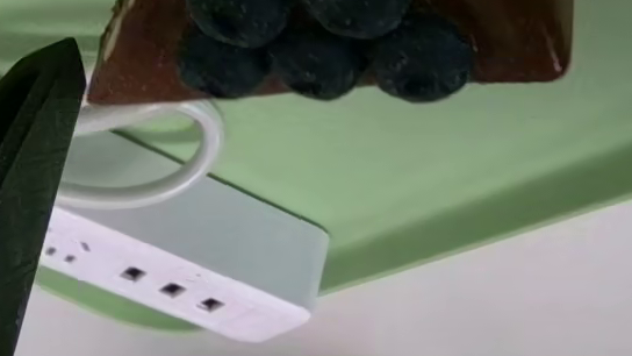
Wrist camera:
The camera sees the spot at pixel x=105, y=184 at a depth of 220 millimetres.
A string stretched from the spot at pixel x=503, y=342 to the spot at pixel x=627, y=317 would measure 56 millimetres.
The vector from the spot at pixel x=395, y=152 to the spot at pixel x=105, y=184 has a length of 85 millimetres.
The distance from the spot at pixel x=293, y=14 to the spot at pixel x=188, y=28 is 20 millimetres.
The spot at pixel x=595, y=221 is more remote from the camera than the spot at pixel x=188, y=28 by 114 millimetres.
Of the two, the spot at pixel x=627, y=317 and the spot at pixel x=395, y=152, the farther is the spot at pixel x=627, y=317.
